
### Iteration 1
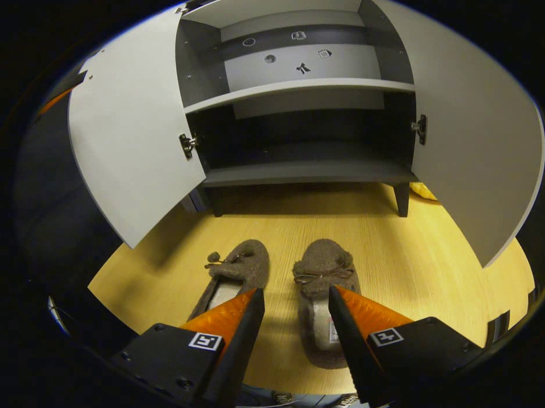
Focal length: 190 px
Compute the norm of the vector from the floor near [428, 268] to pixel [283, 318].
Approximately 0.254 m.
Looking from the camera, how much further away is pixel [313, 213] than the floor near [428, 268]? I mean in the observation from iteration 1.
Approximately 0.203 m.
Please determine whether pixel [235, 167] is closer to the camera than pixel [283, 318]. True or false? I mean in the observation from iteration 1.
False.

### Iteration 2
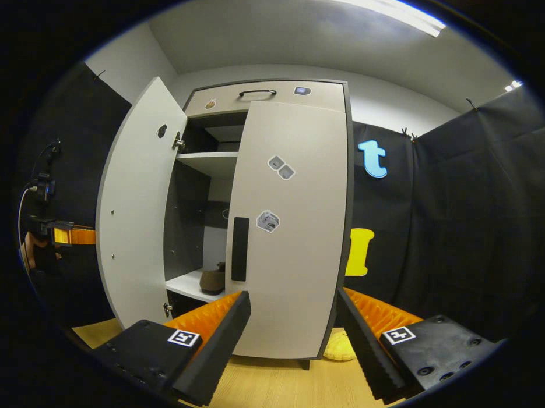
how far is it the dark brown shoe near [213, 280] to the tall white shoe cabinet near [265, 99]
Approximately 0.653 m.
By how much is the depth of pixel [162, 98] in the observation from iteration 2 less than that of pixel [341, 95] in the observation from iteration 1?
0.067 m.
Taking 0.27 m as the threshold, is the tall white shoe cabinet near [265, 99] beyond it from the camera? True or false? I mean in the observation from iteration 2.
True.
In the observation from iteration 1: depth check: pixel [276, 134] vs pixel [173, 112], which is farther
Pixel [276, 134].
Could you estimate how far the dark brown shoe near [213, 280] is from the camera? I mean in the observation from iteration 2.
Approximately 0.501 m.
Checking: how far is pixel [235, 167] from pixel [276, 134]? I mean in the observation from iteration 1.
Approximately 0.256 m.
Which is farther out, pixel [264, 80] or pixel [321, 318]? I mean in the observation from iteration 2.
Pixel [264, 80].
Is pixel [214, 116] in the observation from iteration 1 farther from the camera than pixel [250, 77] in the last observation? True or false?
False.
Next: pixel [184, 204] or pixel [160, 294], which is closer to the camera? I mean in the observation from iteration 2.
Pixel [160, 294].
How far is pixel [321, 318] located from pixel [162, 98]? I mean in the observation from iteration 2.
Approximately 0.804 m.
